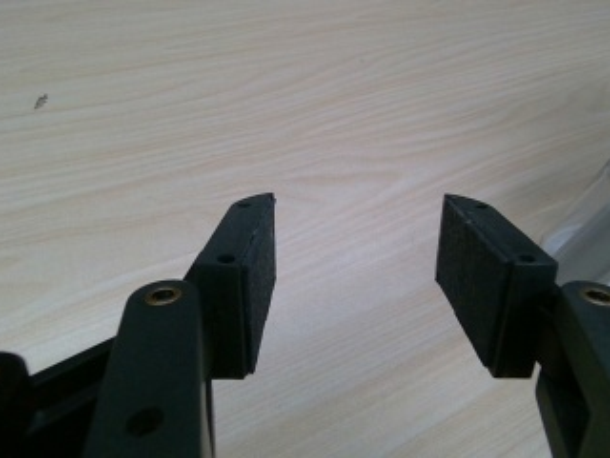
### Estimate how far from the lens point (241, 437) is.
Maybe 165 millimeters.

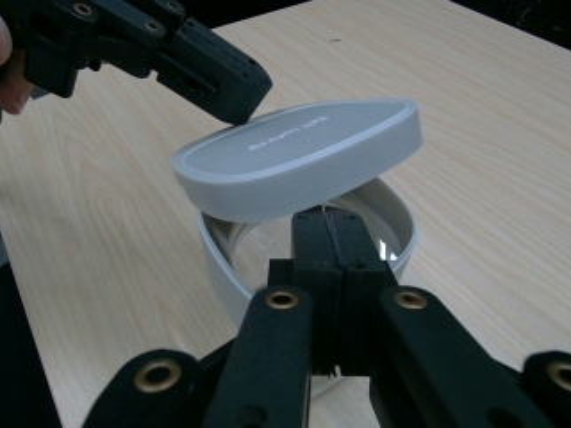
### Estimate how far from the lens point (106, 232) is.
Maybe 269 millimeters.

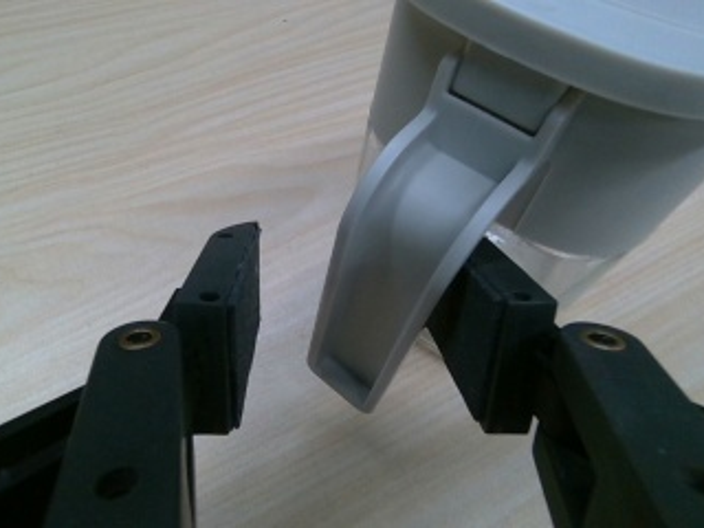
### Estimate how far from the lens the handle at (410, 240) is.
Maybe 89 millimeters.

